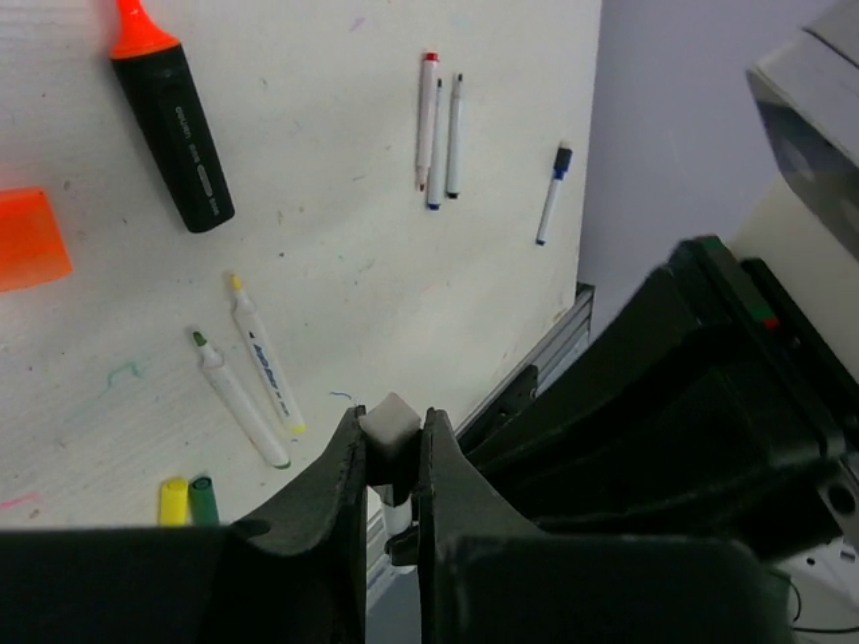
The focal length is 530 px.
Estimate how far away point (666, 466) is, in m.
0.122
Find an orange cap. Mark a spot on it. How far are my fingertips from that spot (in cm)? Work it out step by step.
Where the fingertips would meet: pixel (408, 412), depth ≈ 14.8 cm
Orange cap: pixel (34, 258), depth ≈ 17.8 cm
Ahead = object depth - fingertip depth = 17.8 - 14.8 = 3.0 cm
Right of the fingertips ≈ -13.0 cm
Down from the fingertips ≈ -4.8 cm
Straight-line distance = sqrt(ahead^2 + right^2 + down^2) = sqrt(3.0^2 + (-13.0)^2 + (-4.8)^2) = 14.2 cm
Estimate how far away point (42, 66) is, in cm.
17.8
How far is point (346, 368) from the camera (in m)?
0.356
